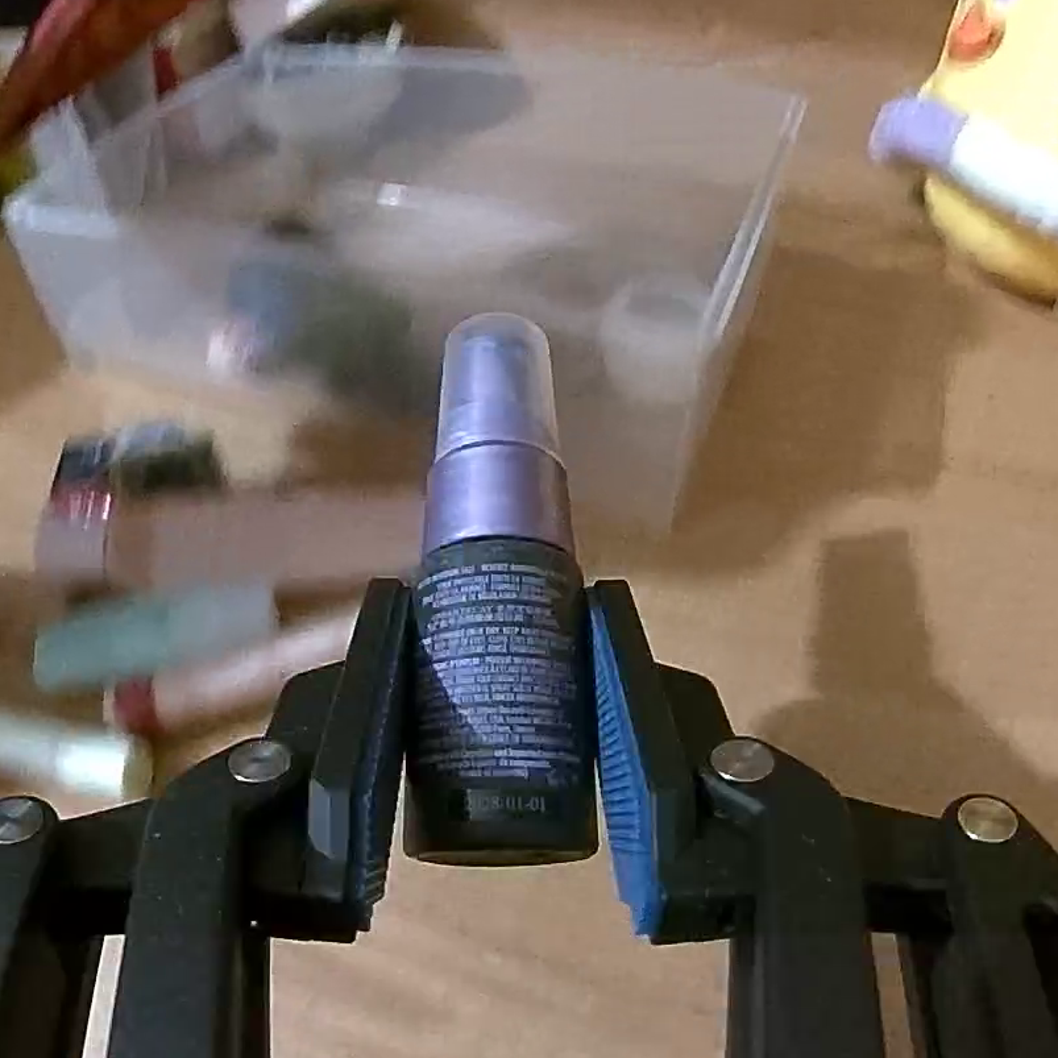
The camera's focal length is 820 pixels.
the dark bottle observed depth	9 cm
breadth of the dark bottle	2 cm
